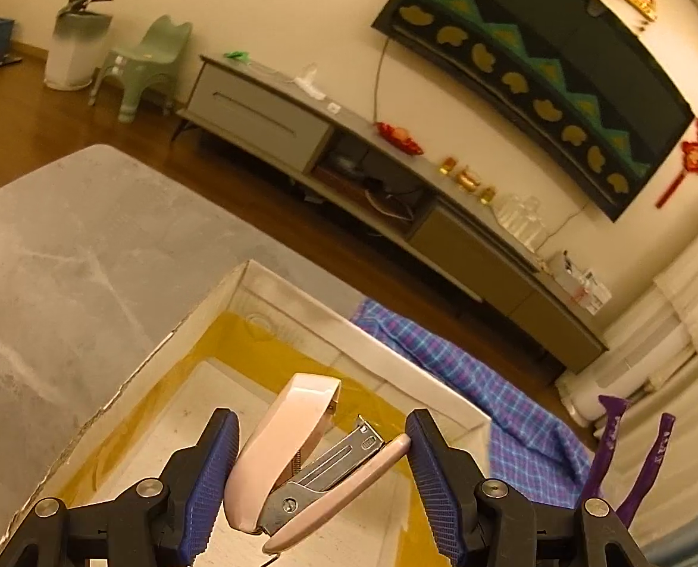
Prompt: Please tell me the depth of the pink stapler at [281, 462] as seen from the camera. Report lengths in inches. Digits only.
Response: 3.7

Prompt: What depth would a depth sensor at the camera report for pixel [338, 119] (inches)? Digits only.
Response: 51.9

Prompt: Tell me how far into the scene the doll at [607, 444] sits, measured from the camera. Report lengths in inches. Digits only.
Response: 3.8

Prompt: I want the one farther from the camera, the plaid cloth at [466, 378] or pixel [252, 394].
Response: plaid cloth at [466, 378]

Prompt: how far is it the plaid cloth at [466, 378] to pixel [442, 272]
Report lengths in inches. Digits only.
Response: 42.6

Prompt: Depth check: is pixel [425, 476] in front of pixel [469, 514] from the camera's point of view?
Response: Nope

